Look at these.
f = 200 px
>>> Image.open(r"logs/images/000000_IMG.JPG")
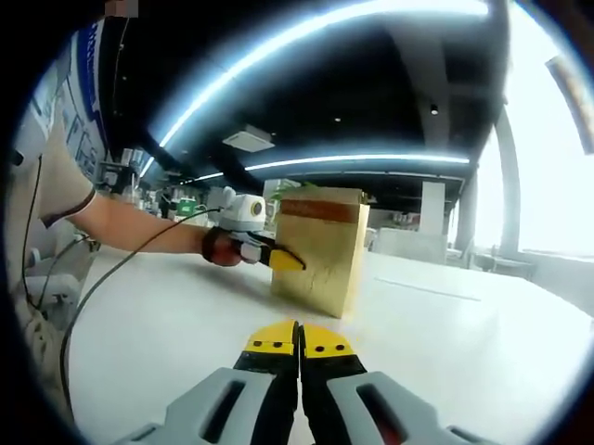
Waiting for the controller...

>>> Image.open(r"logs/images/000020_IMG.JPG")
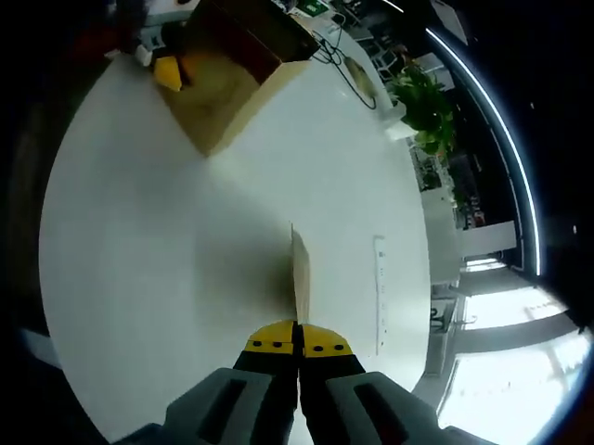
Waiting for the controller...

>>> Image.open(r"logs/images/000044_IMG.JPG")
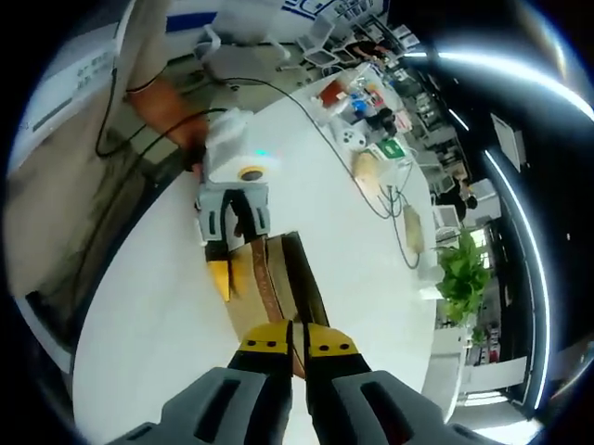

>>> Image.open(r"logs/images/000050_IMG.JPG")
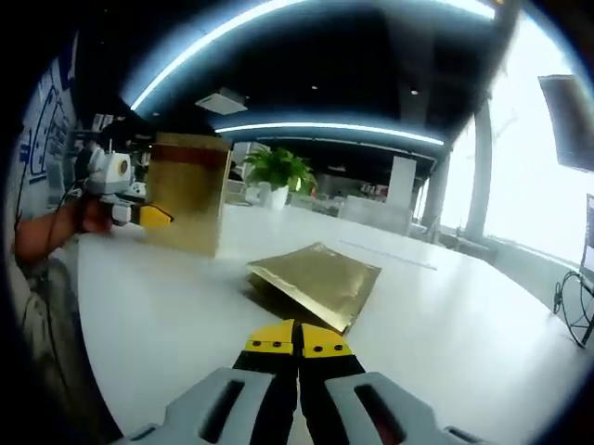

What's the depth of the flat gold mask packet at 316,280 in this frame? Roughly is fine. 21cm
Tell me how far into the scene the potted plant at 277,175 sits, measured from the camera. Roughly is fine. 90cm
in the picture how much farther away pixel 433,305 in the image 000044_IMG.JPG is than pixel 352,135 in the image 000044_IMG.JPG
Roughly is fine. 30cm
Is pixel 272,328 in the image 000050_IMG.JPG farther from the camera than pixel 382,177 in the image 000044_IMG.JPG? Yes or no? no
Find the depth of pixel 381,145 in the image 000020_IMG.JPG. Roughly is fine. 60cm
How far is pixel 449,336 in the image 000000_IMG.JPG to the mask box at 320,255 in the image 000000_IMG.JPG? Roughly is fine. 22cm
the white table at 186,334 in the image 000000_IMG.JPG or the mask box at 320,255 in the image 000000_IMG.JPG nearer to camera the white table
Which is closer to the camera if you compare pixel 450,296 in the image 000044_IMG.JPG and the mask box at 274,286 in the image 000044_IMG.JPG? the mask box at 274,286 in the image 000044_IMG.JPG
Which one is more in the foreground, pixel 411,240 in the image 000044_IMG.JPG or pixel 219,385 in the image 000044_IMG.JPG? pixel 219,385 in the image 000044_IMG.JPG
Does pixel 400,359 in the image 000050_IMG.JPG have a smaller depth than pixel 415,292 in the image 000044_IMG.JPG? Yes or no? yes
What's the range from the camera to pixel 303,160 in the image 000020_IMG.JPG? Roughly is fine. 31cm
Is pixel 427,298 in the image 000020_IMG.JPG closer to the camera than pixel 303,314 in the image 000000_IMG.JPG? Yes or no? no
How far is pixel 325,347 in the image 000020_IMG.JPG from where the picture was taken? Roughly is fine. 8cm
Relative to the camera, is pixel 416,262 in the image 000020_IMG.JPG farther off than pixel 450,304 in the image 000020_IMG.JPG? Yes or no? no
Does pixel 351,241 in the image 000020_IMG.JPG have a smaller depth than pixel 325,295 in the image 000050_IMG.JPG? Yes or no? no
